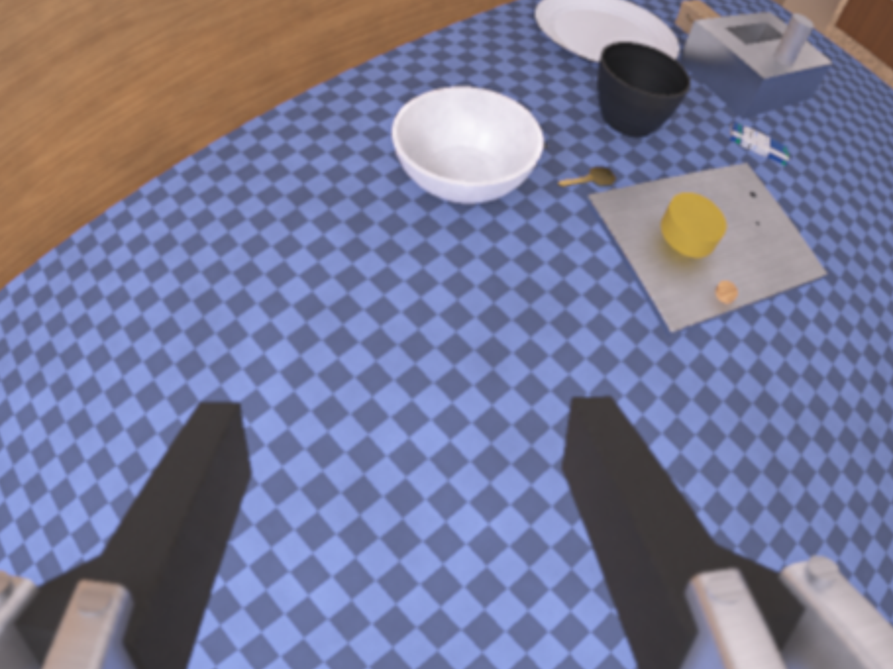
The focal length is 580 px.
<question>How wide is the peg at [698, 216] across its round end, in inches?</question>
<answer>roughly 2.0 inches</answer>
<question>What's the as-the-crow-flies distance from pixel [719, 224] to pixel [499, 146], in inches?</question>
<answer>roughly 7.4 inches</answer>
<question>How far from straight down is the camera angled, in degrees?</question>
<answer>roughly 29 deg</answer>
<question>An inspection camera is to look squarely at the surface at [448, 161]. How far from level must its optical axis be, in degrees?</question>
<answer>roughly 88 deg</answer>
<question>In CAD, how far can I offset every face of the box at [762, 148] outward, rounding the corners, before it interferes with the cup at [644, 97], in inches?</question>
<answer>roughly 2.9 inches</answer>
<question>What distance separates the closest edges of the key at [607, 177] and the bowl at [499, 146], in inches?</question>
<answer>roughly 1.3 inches</answer>
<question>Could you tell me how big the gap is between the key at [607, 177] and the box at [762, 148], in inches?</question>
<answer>roughly 6.2 inches</answer>
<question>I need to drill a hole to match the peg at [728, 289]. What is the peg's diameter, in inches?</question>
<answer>roughly 0.7 inches</answer>
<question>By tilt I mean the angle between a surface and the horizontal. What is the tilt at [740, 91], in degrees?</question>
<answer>roughly 90 deg</answer>
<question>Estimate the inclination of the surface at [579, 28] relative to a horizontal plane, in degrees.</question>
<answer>roughly 0 deg</answer>
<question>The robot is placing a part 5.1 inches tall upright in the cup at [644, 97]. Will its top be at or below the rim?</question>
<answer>no</answer>
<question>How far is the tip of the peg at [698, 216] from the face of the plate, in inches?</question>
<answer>roughly 0.8 inches</answer>
